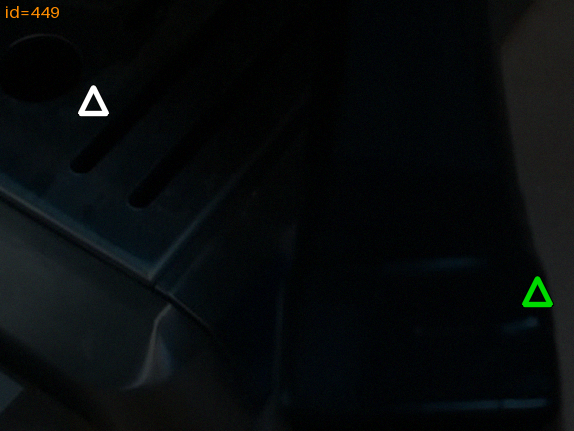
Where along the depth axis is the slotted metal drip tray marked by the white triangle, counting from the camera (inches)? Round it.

9 inches

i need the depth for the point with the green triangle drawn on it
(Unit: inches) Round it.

4 inches

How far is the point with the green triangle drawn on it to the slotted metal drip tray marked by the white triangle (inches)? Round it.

6 inches

